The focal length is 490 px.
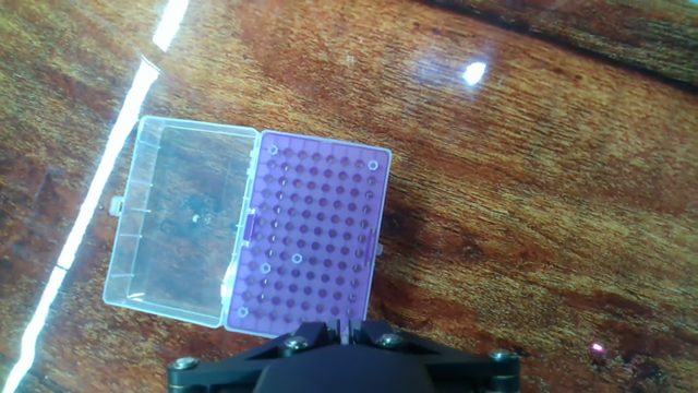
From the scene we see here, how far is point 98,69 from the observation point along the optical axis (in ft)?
1.182

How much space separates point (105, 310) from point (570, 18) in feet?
1.262

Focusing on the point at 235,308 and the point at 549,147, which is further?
the point at 549,147

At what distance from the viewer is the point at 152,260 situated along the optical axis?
1.123ft

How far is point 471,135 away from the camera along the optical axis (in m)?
0.345

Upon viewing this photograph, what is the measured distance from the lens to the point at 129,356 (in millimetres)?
338

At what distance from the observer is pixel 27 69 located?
14.25 inches

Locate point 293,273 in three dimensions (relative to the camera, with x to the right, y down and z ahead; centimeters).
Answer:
(-3.5, 4.9, 29.4)

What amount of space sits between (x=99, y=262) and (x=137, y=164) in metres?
0.075

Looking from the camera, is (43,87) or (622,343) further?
(43,87)

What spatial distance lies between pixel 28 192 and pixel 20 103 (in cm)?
6.6

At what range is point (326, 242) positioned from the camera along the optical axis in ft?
0.969

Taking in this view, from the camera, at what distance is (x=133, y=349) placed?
1.109 feet

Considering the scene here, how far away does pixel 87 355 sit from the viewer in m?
0.339

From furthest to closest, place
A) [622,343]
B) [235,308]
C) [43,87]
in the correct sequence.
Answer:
1. [43,87]
2. [622,343]
3. [235,308]

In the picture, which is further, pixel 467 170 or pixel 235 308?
pixel 467 170

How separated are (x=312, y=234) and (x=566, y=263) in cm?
17.4

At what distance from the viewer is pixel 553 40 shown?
1.147ft

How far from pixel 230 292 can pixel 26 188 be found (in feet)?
0.592

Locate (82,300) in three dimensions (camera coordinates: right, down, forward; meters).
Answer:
(-0.187, 0.075, 0.343)

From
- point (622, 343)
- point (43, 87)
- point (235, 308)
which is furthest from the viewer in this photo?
point (43, 87)

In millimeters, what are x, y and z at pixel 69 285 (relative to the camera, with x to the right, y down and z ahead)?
(-197, 65, 344)

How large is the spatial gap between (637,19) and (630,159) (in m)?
0.101
